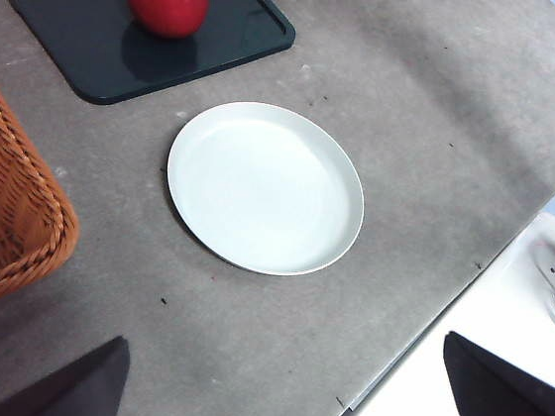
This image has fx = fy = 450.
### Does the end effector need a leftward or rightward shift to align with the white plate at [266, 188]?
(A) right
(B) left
B

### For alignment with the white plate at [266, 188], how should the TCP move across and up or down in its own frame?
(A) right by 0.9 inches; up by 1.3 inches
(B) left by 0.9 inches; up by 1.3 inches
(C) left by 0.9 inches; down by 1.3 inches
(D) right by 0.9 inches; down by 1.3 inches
C

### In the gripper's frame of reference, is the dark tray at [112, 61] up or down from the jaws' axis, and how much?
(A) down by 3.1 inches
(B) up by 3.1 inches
B

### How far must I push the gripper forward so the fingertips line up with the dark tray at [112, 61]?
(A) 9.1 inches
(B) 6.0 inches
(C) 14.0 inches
C

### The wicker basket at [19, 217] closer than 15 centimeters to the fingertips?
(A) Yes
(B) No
B

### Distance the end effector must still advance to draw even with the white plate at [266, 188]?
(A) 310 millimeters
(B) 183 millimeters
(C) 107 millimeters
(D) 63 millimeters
A

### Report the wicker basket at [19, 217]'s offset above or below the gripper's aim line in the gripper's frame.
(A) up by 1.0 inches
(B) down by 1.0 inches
B

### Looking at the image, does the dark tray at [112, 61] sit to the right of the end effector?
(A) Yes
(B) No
B

